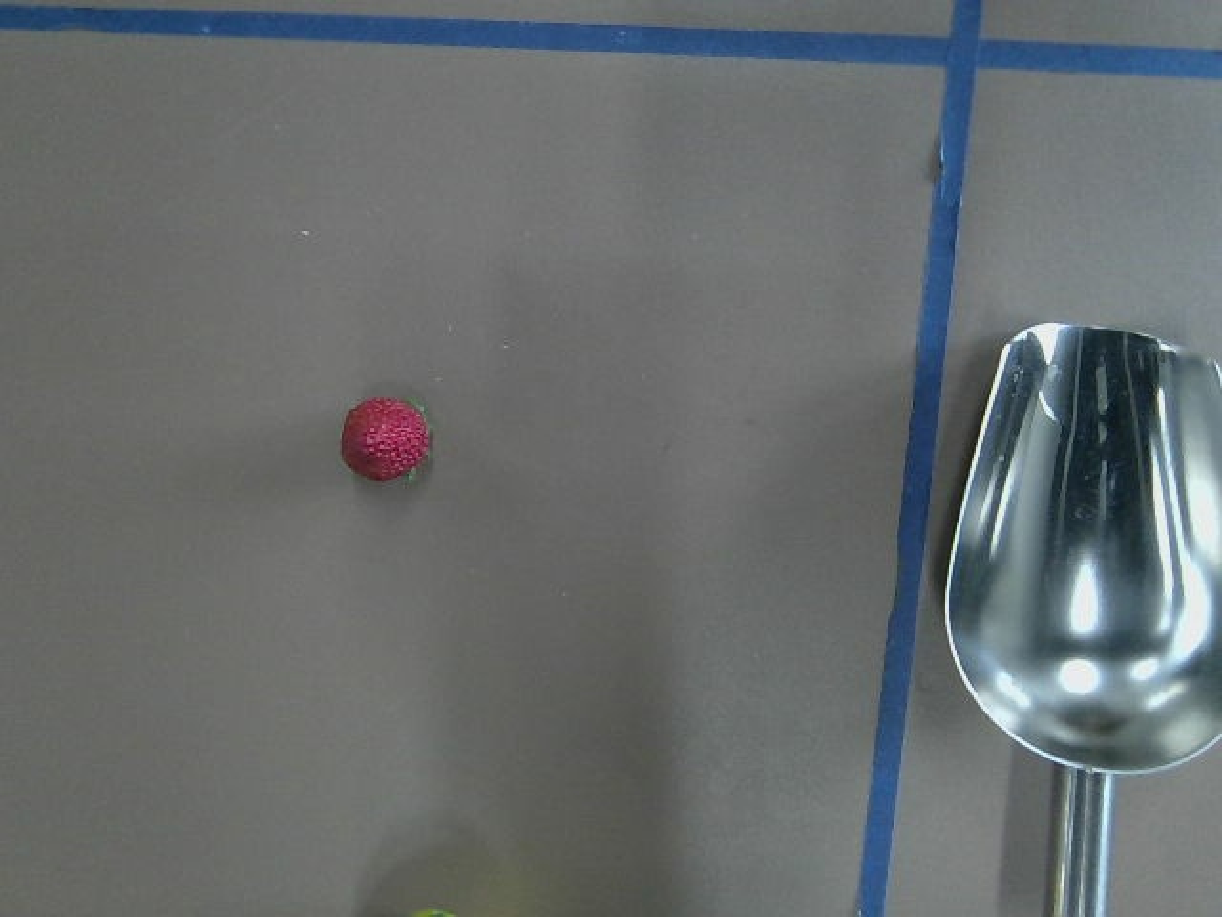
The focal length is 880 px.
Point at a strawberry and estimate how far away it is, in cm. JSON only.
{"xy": [388, 436], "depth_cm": 32.3}
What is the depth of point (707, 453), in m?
0.33
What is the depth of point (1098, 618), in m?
0.30
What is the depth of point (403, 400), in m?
0.34
